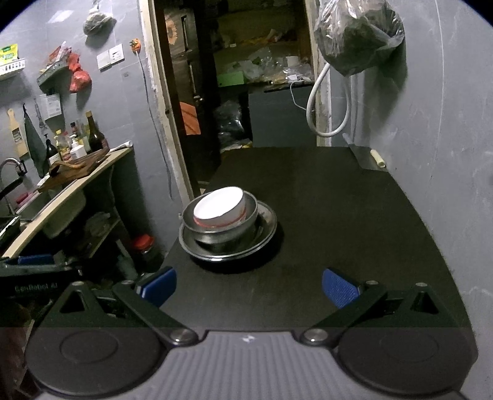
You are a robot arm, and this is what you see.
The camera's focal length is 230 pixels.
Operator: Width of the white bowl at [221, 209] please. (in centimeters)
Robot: approximately 8.4 cm
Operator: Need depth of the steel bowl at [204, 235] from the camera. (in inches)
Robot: approximately 13.0 in
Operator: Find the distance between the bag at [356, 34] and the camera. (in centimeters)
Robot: approximately 32.8 cm
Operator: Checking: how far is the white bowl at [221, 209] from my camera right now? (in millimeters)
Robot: approximately 337 mm
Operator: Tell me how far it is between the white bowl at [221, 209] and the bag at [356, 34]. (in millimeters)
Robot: approximately 460 mm
